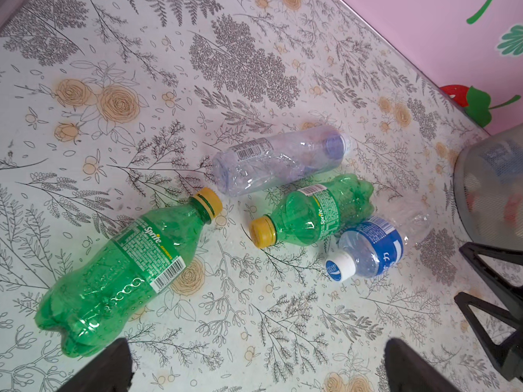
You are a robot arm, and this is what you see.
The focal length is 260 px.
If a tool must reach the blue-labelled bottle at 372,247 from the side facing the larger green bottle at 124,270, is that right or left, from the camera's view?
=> Left.
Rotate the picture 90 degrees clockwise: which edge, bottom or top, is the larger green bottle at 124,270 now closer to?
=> Top.
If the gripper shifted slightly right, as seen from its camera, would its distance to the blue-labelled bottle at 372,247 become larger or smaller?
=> Smaller.
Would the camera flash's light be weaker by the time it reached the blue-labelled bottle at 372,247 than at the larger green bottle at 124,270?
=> Yes.
